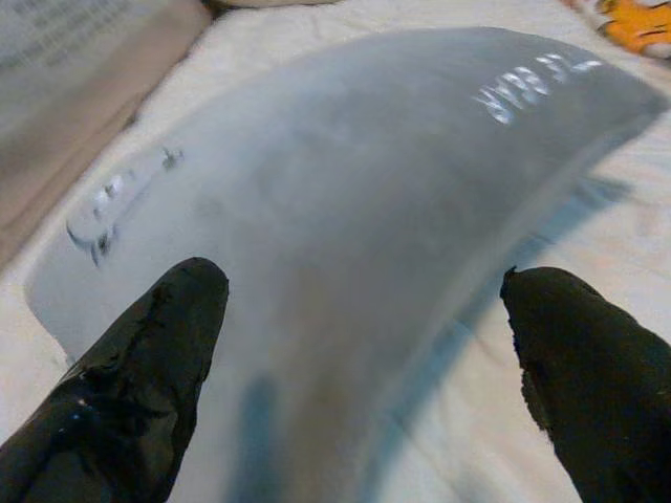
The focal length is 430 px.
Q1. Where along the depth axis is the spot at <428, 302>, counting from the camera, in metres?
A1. 0.177 m

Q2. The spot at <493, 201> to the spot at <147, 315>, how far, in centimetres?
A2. 17.8 cm

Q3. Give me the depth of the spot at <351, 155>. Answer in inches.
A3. 7.6 in

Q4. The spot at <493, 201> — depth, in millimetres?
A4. 209 mm

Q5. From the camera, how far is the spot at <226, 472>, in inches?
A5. 5.2 in

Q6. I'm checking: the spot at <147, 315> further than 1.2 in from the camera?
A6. Yes

